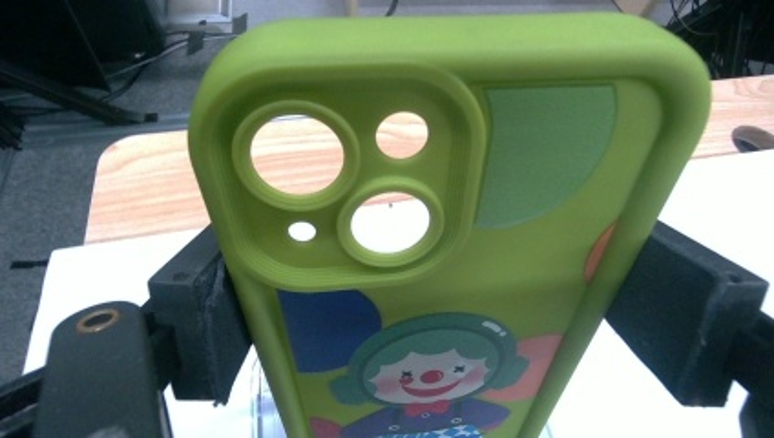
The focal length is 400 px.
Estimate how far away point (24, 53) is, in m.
0.999
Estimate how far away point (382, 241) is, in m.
0.255
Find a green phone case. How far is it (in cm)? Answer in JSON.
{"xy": [457, 227], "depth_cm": 6.4}
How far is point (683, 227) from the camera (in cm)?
28.1
